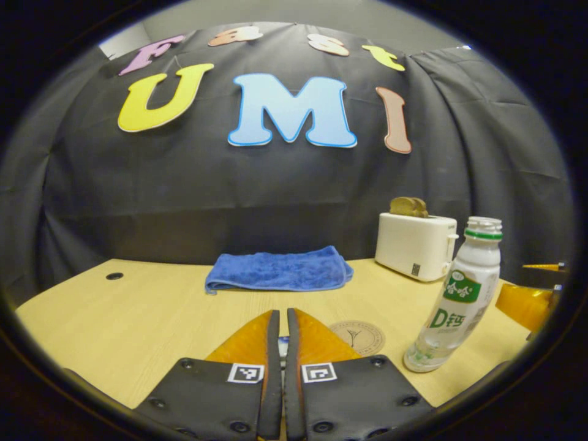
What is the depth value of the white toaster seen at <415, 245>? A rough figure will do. It's roughly 16in from the lens.
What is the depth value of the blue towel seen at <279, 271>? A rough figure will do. It's roughly 19in from the lens.
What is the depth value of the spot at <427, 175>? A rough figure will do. It's roughly 24in from the lens.
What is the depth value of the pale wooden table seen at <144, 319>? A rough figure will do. It's roughly 9in from the lens.
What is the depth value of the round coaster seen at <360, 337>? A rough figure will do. It's roughly 9in from the lens.
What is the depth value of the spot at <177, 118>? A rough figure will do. It's roughly 18in from the lens.
